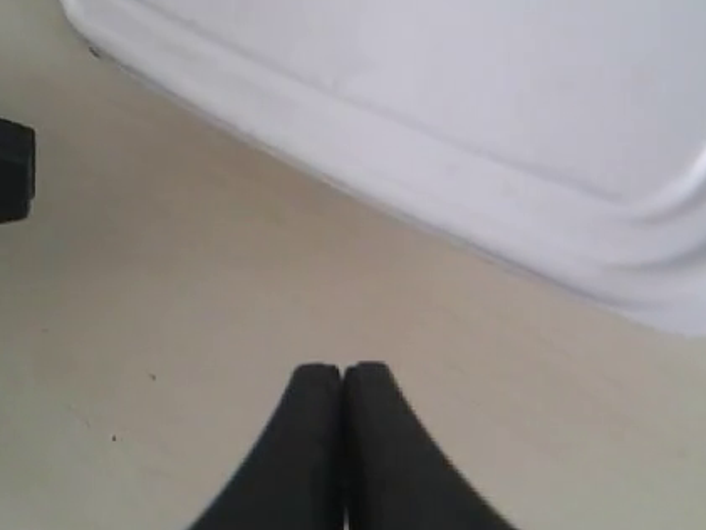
**Question:** Report the depth value at the surface at (148, 98). (Unit: metres)
**Answer:** 0.284

**Question:** In this picture, how far from the camera is the surface at (351, 438) (metres)?
**Answer:** 0.098

**Question:** What is the distance between the surface at (443, 104) and the surface at (148, 98), measured point to point (metres)?
**Answer:** 0.162

**Question:** Looking at this photo, what's the depth of the surface at (227, 111) (metres)?
**Answer:** 0.179

**Question:** quick q: the surface at (242, 284) farther from cam than the surface at (693, 374)? Answer yes or no.
**Answer:** yes

